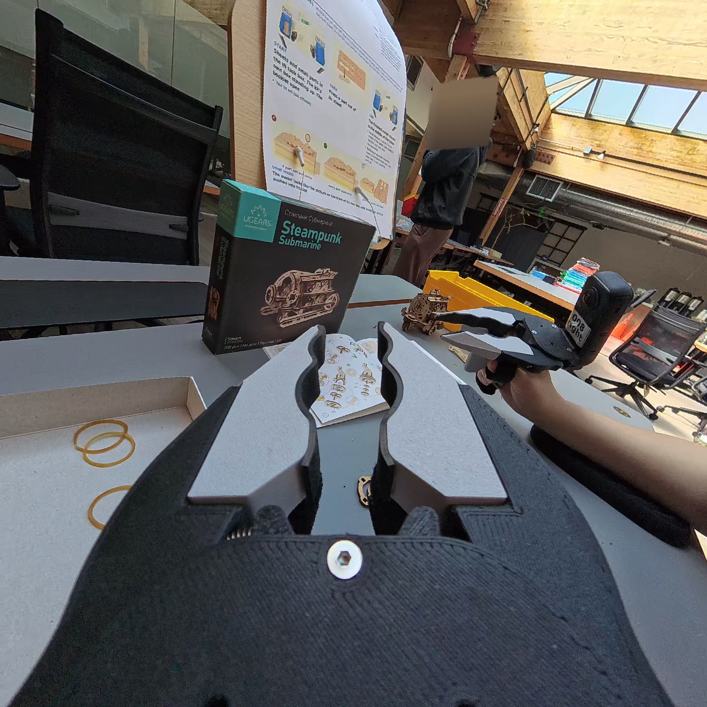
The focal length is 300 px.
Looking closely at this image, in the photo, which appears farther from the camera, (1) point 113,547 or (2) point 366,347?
(2) point 366,347

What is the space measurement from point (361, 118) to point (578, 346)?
445 millimetres

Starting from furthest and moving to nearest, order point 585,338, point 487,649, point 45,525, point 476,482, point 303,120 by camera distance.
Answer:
point 303,120
point 585,338
point 45,525
point 476,482
point 487,649

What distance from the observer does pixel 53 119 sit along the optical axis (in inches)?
28.82

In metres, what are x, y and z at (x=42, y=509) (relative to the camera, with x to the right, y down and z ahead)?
(-0.172, 0.087, 0.164)

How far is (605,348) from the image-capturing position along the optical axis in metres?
3.06

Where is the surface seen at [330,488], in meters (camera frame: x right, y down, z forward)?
(-0.018, 0.109, 0.240)

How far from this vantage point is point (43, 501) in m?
0.17

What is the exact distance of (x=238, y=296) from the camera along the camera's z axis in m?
0.30

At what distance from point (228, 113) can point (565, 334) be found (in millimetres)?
4490

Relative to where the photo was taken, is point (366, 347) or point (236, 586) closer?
point (236, 586)

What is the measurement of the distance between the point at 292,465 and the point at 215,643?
32 millimetres

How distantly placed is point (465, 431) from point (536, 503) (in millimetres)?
21

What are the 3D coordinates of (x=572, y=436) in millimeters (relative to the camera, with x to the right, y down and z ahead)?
(282, 106, 382)

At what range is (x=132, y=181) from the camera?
945 millimetres

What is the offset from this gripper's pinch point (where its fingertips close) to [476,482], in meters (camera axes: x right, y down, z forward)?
(0.028, 0.043, -0.087)

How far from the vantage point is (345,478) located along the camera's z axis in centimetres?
25.4

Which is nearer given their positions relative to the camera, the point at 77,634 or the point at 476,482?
the point at 77,634

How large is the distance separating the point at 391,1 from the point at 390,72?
5727mm

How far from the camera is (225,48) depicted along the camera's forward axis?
3.18 meters

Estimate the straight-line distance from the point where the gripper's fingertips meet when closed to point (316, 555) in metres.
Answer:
0.11

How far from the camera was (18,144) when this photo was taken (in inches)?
37.79

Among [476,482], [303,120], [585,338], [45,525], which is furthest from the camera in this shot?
[303,120]

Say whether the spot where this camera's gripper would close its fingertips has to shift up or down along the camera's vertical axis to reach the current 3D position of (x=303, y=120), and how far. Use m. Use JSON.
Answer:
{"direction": "up", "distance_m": 0.288}

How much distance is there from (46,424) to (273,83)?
1.333 ft

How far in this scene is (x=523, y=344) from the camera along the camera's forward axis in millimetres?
336

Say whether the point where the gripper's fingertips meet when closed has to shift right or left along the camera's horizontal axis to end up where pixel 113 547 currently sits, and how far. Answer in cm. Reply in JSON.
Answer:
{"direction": "left", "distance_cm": 4.5}
